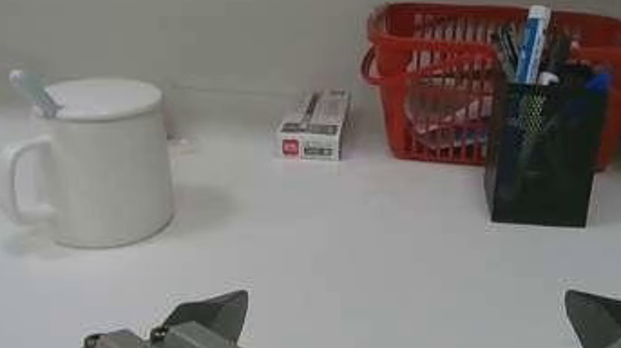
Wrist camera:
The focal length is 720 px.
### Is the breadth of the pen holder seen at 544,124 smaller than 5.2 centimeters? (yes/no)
No.

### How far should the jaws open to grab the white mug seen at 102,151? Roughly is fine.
10 centimeters.

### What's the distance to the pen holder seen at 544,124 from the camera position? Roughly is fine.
52 centimeters.

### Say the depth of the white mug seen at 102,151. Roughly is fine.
46 centimeters.

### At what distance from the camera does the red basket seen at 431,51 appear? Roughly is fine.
59 centimeters.

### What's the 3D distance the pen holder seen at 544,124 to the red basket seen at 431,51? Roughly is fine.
12 centimeters.

